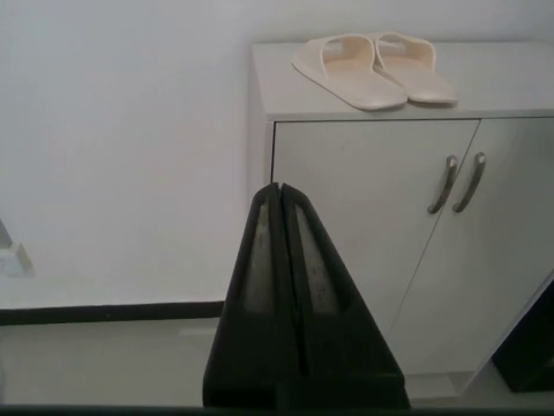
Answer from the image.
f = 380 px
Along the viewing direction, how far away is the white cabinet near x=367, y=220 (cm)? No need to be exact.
60
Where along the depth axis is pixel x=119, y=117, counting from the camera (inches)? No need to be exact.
30
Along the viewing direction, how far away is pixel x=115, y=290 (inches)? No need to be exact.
42
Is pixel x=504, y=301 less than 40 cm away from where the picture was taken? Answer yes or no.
No.
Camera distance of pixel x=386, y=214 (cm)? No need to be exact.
60
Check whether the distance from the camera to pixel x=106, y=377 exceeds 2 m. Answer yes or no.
No.
